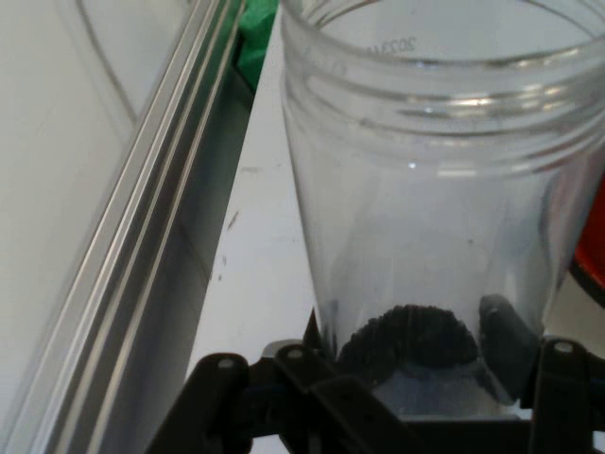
- camera-nearest of pixel [249, 338] and pixel [187, 191]: Pixel [249, 338]
- pixel [121, 361]–pixel [262, 317] distance: 8 inches
- pixel [66, 417] z-depth: 18 inches
- pixel [121, 361] distance to camera: 20 inches
- closer to viewer pixel [105, 279] vs pixel [181, 204]: Pixel [105, 279]
- depth at pixel [262, 317]: 15 inches
